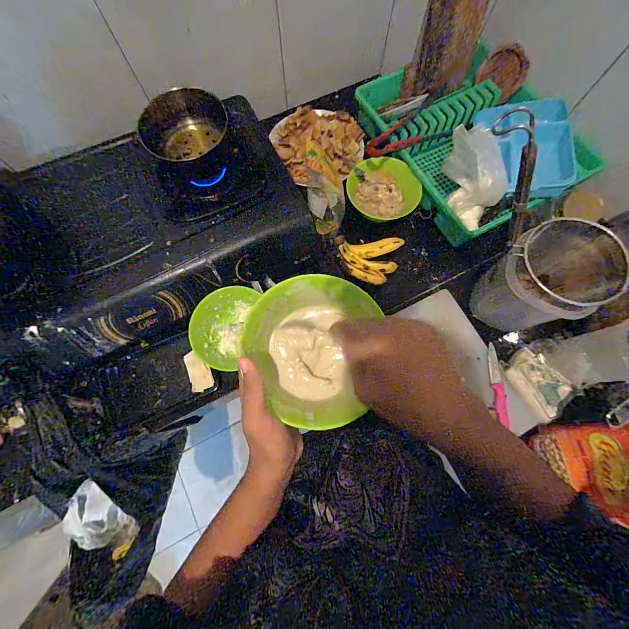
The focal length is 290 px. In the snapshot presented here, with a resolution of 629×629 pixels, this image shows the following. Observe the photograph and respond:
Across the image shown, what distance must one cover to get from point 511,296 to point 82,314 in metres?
0.768

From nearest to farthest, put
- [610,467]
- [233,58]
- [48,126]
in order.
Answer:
[610,467], [48,126], [233,58]

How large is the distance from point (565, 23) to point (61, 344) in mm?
1141

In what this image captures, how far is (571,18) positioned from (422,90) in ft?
0.933

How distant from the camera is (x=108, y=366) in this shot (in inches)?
21.25

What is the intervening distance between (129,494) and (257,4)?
1.042m

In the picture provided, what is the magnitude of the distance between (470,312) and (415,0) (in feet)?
2.148

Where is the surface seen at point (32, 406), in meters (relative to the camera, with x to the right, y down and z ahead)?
(-0.478, 0.155, 0.497)

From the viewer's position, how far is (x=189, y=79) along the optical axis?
2.169 feet

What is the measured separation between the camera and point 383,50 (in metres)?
0.729

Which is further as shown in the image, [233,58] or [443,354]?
[233,58]

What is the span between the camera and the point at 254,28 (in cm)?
64.6

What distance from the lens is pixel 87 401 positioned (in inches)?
20.77

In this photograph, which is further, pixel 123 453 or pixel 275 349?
pixel 123 453

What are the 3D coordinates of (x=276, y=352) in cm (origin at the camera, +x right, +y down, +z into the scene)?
(-4.3, 4.4, 33.2)

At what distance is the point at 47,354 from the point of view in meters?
0.486

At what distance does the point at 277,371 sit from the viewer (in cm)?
32.9

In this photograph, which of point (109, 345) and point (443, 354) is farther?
point (443, 354)

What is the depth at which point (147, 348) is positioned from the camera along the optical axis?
0.557 meters

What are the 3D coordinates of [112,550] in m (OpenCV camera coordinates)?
(-0.418, 0.488, 0.605)

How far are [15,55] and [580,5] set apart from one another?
1023 millimetres

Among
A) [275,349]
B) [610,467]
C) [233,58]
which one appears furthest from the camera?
[233,58]

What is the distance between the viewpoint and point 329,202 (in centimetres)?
56.5
